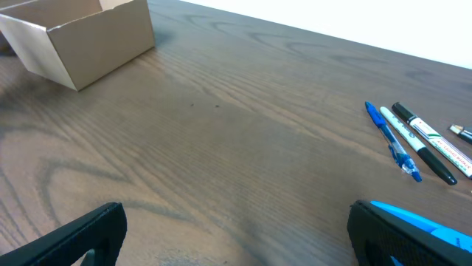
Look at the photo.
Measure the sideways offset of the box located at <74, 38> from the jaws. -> Left by 23.3cm.
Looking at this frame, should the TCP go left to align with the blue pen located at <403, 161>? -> Nope.
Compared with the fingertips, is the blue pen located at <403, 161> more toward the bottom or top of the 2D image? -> Top.
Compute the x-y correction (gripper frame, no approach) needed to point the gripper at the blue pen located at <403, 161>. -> Right by 20.4cm, down by 8.0cm.
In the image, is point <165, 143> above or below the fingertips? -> Above.
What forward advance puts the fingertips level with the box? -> 29.6cm.
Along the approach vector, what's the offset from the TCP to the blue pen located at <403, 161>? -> 17.5cm.
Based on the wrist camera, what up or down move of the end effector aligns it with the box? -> Up by 5.2cm.
